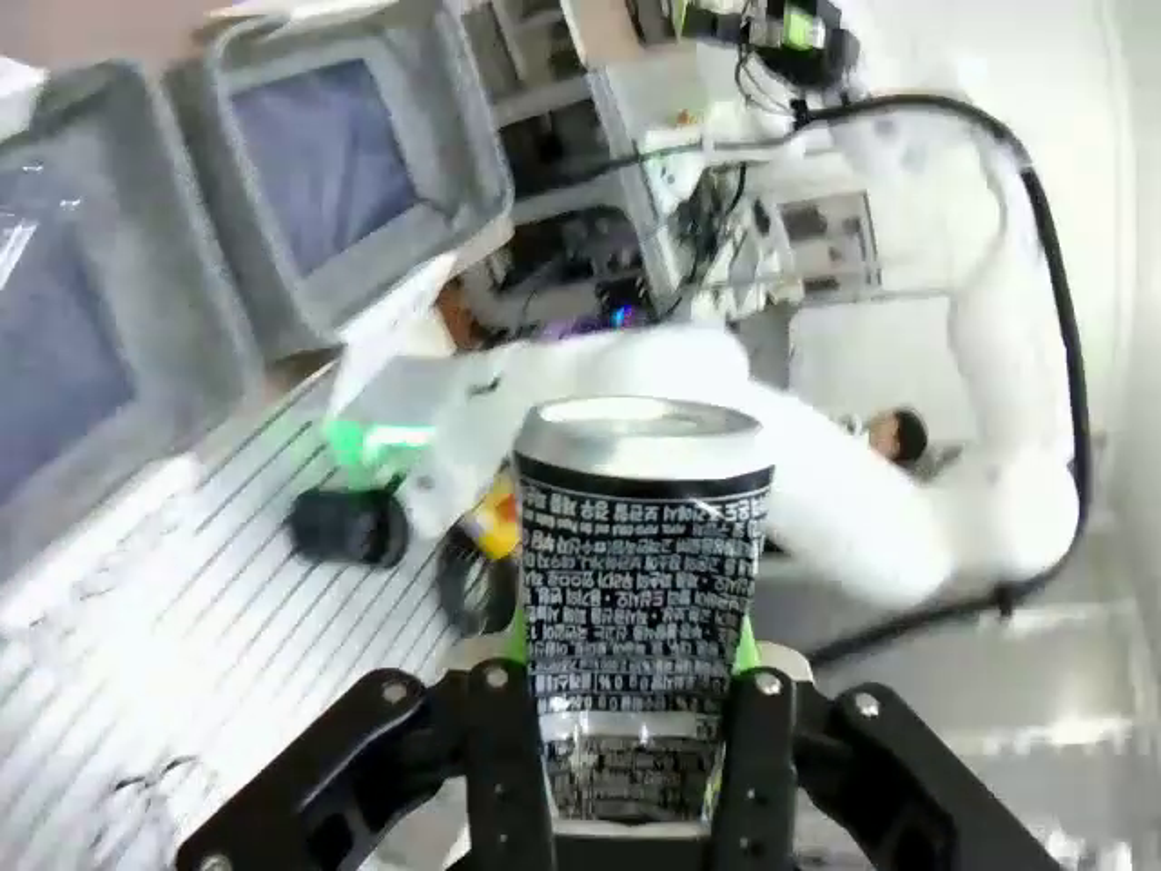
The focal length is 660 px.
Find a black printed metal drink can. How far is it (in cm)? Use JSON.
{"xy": [643, 494], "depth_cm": 10.2}
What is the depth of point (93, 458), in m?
0.31
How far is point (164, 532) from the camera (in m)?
0.47
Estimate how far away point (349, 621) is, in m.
0.67
